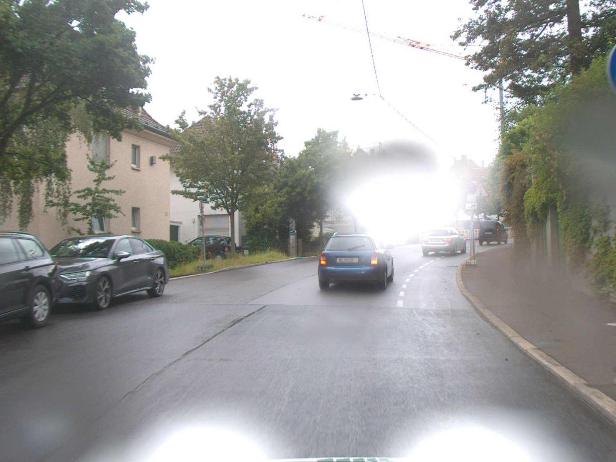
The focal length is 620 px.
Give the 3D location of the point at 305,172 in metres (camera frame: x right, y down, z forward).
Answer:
(-0.17, -3.48, 38.61)

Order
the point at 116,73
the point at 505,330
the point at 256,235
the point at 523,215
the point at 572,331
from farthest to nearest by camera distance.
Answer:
1. the point at 256,235
2. the point at 523,215
3. the point at 116,73
4. the point at 505,330
5. the point at 572,331

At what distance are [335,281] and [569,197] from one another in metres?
5.87

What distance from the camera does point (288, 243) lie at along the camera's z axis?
1720 inches

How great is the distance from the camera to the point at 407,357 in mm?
7344

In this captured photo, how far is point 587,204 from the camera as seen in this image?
12646mm

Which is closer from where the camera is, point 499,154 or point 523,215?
point 523,215

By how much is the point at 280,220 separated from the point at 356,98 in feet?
47.3

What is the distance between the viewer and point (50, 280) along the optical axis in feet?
33.3

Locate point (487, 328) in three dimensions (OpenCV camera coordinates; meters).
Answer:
(2.74, 1.41, 9.35)

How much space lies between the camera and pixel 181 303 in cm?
1283

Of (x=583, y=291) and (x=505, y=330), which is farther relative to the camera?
(x=583, y=291)

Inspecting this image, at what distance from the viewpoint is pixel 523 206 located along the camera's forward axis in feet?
71.2

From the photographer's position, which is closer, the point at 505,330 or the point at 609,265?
the point at 505,330

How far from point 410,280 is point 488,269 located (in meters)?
4.40

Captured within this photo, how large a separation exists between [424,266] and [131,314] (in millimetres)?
14801

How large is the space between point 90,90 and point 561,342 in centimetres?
1072

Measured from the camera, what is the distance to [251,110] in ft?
93.6

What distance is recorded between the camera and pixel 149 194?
1253 inches

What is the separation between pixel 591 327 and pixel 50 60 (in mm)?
10267

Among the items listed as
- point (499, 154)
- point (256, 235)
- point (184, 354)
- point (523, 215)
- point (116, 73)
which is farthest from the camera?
point (256, 235)

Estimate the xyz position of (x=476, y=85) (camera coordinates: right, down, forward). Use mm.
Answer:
(5857, -4819, 21318)

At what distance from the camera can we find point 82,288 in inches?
465
